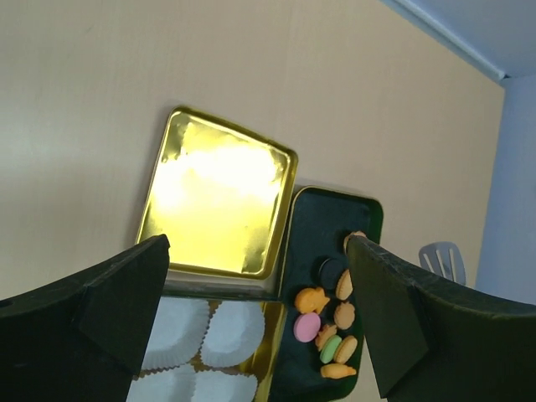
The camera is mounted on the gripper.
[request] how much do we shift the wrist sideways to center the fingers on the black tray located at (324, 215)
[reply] 0.085 m to the right
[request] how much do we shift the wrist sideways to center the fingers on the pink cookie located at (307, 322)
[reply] 0.059 m to the right
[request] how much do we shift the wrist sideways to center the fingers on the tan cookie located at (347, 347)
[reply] 0.122 m to the right
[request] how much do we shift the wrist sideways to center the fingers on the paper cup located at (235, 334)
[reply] 0.037 m to the left
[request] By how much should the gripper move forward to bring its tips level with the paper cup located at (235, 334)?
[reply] 0.048 m
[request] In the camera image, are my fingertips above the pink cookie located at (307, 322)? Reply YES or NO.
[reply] YES
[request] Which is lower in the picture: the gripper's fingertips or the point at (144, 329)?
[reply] the point at (144, 329)
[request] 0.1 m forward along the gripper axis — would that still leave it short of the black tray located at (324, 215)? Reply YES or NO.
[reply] YES
